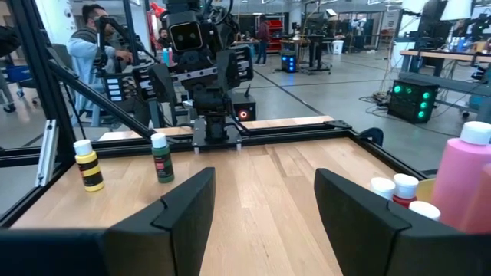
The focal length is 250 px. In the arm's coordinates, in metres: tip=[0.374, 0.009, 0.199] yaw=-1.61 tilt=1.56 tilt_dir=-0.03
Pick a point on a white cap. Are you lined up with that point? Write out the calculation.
White cap: at (476, 129)
Going straight down, the gripper lands: below the picture
Offset right in the picture ≈ 0.273 m
Offset up in the picture ≈ 0.194 m
Picture right, in the arm's axes = (cos(yaw), sin(yaw)) = (cos(-1.61), sin(-1.61)) = (-0.039, -0.999)
Picture up, in the arm's axes = (-sin(yaw), cos(yaw)) = (0.999, -0.039)
Move = offset right * picture right + offset up * picture up = 0.273 * (-0.039, -0.999) + 0.194 * (0.999, -0.039) = (0.183, -0.280) m
New position = tip + move = (0.374, 0.009) + (0.183, -0.280) = (0.557, -0.271) m
Distance to move = sqrt(0.183^2 + (-0.280)^2) = 0.334 m
Lined up (within 0.02 m)? 0.334 >= 0.02, so no
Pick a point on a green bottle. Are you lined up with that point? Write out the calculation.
Green bottle: at (161, 150)
Going straight down, the gripper lands: below the picture
Offset right in the picture ≈ -0.179 m
Offset up in the picture ≈ 0.343 m
Picture right, in the arm's axes = (cos(yaw), sin(yaw)) = (cos(-1.61), sin(-1.61)) = (-0.039, -0.999)
Picture up, in the arm's axes = (-sin(yaw), cos(yaw)) = (0.999, -0.039)
Move = offset right * picture right + offset up * picture up = -0.179 * (-0.039, -0.999) + 0.343 * (0.999, -0.039) = (0.350, 0.165) m
New position = tip + move = (0.374, 0.009) + (0.350, 0.165) = (0.724, 0.174) m
Distance to move = sqrt(0.350^2 + 0.165^2) = 0.387 m
Lined up (within 0.02 m)? 0.387 >= 0.02, so no
